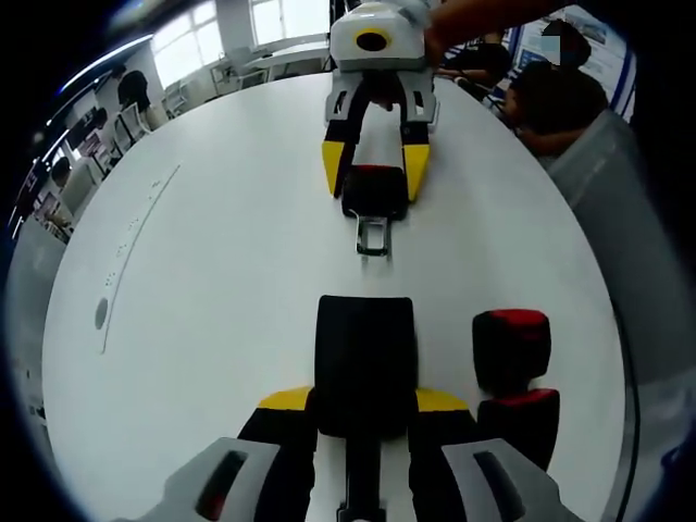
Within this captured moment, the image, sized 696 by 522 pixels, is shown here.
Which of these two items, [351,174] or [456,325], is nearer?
[456,325]

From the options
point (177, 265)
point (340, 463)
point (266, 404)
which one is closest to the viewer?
point (266, 404)

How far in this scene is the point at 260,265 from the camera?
165mm

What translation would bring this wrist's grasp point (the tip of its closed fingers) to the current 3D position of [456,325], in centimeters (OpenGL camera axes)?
(6.1, 2.8, -2.7)

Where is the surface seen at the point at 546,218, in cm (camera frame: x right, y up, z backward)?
(20.9, 6.9, -18.9)

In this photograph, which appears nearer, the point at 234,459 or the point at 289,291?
the point at 234,459

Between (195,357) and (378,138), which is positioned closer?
(195,357)

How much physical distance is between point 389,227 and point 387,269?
0.124 feet

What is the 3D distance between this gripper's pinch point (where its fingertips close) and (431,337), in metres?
0.05

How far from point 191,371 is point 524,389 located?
8.97 inches

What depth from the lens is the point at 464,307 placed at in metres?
0.15

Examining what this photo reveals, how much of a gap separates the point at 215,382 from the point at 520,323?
0.659 ft

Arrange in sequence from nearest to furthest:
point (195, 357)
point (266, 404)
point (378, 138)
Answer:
point (266, 404)
point (195, 357)
point (378, 138)

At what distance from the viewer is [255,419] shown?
2.73 inches

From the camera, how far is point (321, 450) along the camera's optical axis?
108 millimetres

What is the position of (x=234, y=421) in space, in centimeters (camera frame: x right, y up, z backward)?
(-8.3, -9.3, -11.4)

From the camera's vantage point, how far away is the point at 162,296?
0.15 meters

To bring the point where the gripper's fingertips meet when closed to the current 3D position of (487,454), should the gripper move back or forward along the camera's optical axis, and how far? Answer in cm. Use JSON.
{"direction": "back", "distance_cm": 7.0}

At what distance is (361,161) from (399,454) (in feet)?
0.84

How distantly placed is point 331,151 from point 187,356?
0.20 m

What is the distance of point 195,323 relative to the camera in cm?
14.4

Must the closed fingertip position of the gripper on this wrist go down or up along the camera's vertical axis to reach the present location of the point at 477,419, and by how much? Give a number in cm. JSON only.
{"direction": "down", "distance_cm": 2.6}

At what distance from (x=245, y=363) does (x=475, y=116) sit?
1.586 feet

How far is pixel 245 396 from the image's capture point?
0.12 metres

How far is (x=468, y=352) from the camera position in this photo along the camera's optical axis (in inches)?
5.25

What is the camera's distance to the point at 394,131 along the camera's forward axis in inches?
9.97

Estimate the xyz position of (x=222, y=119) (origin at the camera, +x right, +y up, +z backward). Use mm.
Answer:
(-290, 339, -331)
